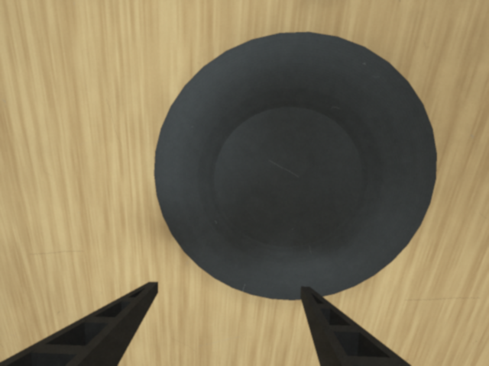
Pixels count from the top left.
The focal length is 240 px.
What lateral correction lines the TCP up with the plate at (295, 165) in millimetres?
41 to the right
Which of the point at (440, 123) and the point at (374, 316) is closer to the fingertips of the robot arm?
point at (374, 316)
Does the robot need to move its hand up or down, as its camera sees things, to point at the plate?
up
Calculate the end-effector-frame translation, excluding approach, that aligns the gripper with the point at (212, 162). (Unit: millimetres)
13 to the left; 69 up
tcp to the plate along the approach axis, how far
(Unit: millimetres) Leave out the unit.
33
